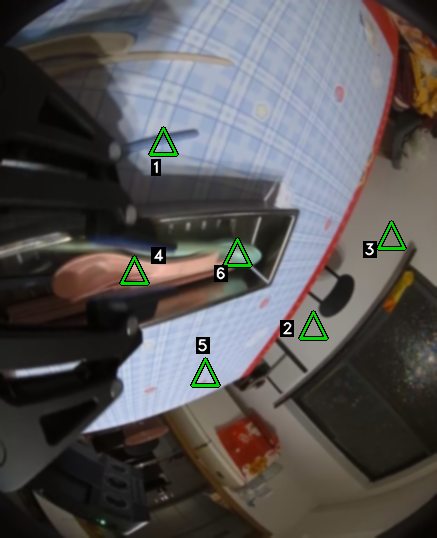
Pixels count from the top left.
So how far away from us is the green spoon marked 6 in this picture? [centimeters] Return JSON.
{"answer_cm": 20.5}

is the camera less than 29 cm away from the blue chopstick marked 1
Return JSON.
{"answer": true}

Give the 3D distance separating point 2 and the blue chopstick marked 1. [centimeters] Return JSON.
{"answer_cm": 133.7}

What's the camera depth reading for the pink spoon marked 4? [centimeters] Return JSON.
{"answer_cm": 14.4}

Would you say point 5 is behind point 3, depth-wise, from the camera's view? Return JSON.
{"answer": false}

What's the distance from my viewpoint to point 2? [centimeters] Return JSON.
{"answer_cm": 120.7}

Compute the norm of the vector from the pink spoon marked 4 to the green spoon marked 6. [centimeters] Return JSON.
{"answer_cm": 10.3}

